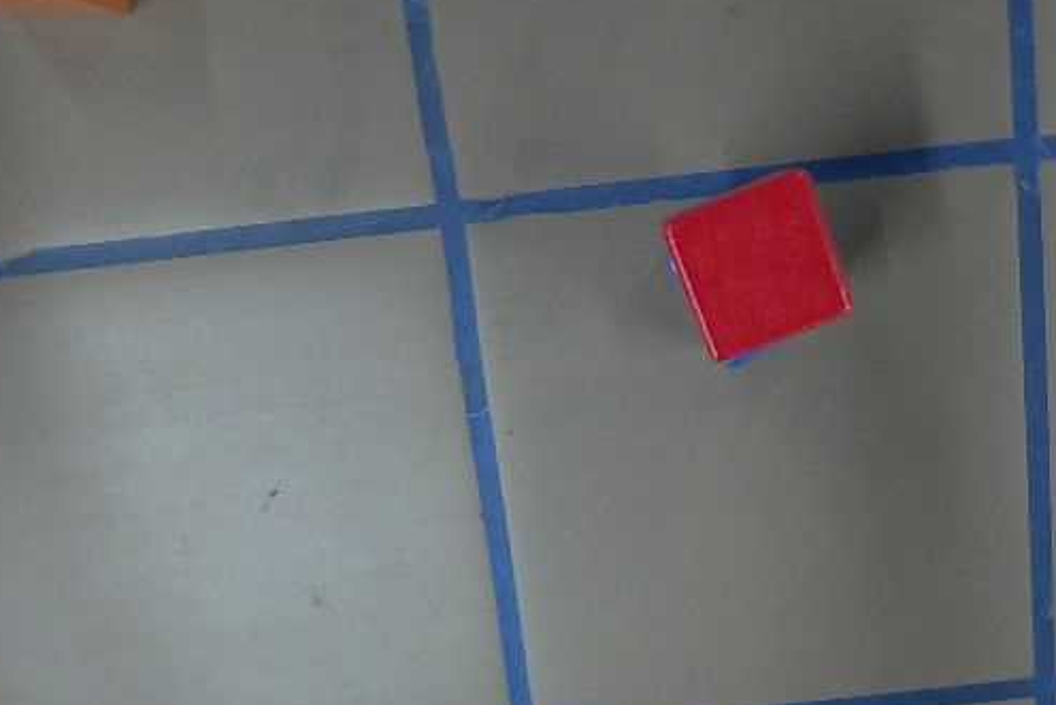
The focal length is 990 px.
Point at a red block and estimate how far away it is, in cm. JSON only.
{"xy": [756, 267], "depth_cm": 31.8}
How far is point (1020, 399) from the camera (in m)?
0.365
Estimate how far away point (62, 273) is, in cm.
35.6
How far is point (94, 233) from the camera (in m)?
0.352
